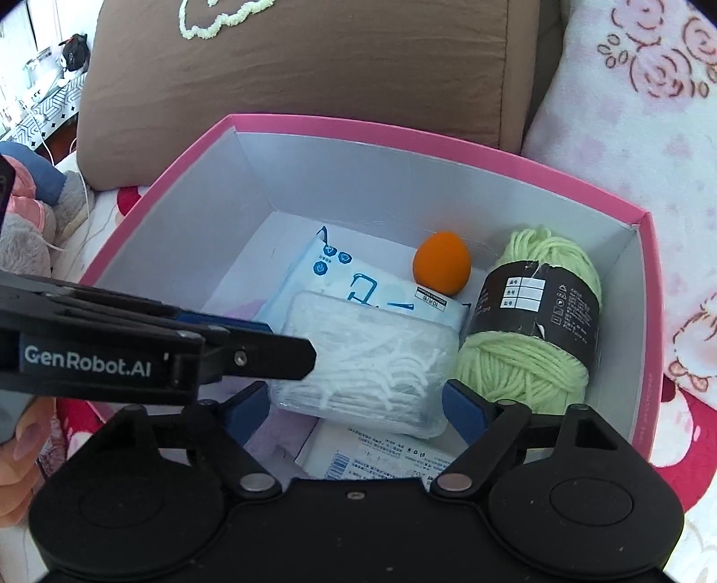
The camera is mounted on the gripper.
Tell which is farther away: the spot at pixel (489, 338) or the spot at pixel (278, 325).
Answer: the spot at pixel (278, 325)
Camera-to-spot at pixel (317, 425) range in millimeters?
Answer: 179 mm
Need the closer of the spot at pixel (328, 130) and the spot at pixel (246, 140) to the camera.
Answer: the spot at pixel (328, 130)
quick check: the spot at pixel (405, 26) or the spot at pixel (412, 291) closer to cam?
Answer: the spot at pixel (405, 26)
